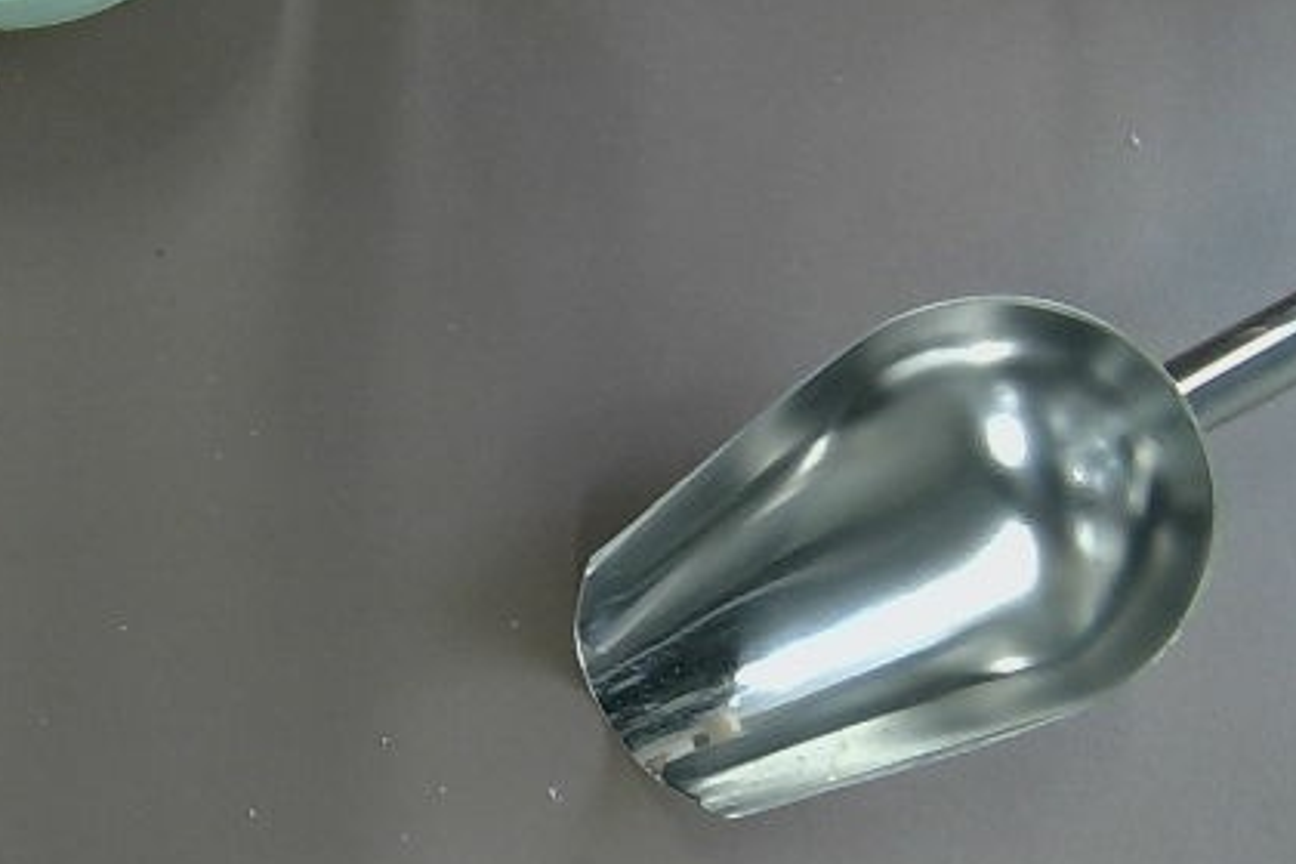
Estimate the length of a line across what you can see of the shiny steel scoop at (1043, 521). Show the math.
True size ≈ 9.5 cm
Opposite edges: (976, 298), (1096, 693)
Size in pixels = √((1096 − 976)² + (693 − 298)²) = 413 px
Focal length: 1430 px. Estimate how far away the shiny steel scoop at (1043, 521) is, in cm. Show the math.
Distance from the camera = focal length × true size ÷ size in pixels = 1430 × 9.5 ÷ 413 = 32.9 cm
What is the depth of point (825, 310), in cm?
36.6
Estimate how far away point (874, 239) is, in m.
0.368
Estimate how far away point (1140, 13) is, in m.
0.372
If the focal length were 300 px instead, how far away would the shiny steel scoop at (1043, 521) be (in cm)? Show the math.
Distance from the camera = focal length × true size ÷ size in pixels = 300 × 9.5 ÷ 413 = 6.9 cm
